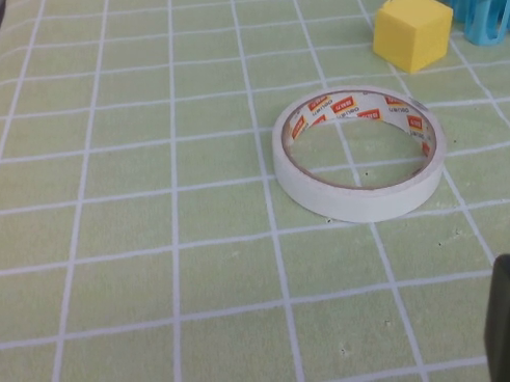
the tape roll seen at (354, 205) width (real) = 9.0 centimeters
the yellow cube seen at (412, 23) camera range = 39.6 centimeters
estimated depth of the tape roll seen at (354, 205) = 30.9 centimeters
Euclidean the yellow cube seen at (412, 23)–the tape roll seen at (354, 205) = 14.3 centimeters
